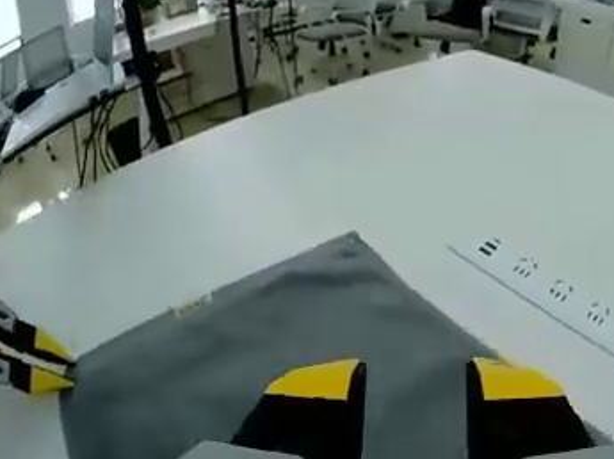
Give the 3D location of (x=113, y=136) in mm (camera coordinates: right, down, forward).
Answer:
(-1239, -525, 2056)

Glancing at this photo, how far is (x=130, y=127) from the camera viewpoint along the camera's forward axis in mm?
2108

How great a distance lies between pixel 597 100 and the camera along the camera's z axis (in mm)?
565

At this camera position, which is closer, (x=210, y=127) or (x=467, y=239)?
(x=467, y=239)

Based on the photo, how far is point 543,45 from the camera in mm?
2148

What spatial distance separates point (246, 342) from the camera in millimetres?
308

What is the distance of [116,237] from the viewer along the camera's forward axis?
0.447 metres

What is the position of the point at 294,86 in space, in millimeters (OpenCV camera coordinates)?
(-135, -1142, 2875)

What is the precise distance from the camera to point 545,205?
36.6 centimetres

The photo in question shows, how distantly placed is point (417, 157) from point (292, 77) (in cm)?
284.1

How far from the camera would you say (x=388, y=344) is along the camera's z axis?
28.4cm

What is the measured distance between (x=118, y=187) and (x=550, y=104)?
778mm

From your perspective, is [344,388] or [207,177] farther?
[207,177]

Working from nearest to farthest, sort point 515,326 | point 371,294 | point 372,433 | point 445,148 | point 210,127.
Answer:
point 372,433
point 515,326
point 371,294
point 445,148
point 210,127

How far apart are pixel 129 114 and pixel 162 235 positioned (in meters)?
2.033

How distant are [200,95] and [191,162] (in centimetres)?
263.1

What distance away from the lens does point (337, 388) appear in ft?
0.315

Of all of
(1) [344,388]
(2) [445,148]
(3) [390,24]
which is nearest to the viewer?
(1) [344,388]

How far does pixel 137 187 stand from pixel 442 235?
44.0 centimetres

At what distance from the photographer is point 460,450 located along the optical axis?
205 millimetres

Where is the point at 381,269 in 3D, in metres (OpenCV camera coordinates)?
(0.069, 0.038, 0.345)

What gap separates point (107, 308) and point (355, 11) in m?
3.279

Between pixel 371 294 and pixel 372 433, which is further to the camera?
pixel 371 294
